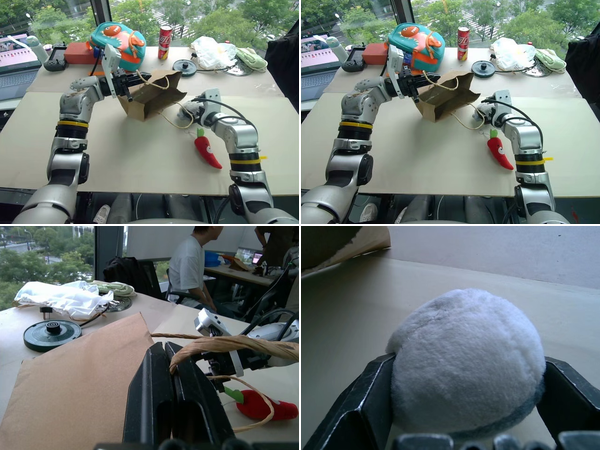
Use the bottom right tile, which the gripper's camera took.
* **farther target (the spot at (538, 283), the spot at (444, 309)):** spot at (538, 283)
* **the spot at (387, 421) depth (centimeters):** 7.0
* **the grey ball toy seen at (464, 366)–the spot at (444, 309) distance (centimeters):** 2.9
